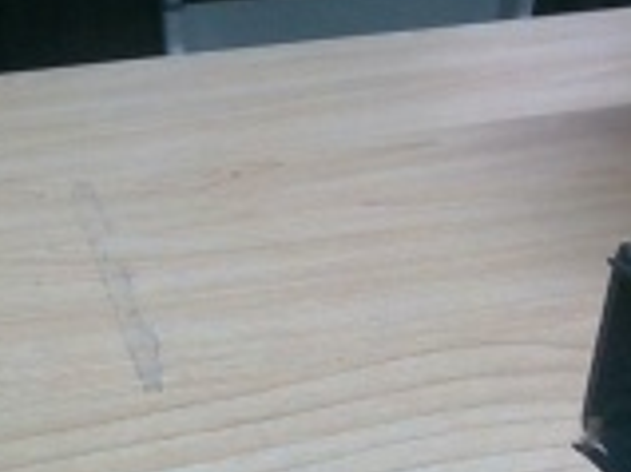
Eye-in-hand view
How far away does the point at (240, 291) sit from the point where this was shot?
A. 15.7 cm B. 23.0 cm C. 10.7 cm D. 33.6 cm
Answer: D
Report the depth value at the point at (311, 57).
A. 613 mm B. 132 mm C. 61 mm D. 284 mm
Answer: A
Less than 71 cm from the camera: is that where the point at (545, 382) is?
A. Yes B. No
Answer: A
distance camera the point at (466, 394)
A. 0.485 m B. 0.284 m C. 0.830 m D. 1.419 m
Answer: B
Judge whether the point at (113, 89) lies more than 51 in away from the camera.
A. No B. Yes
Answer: A
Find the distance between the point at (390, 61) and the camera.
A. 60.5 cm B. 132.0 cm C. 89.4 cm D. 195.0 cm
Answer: A
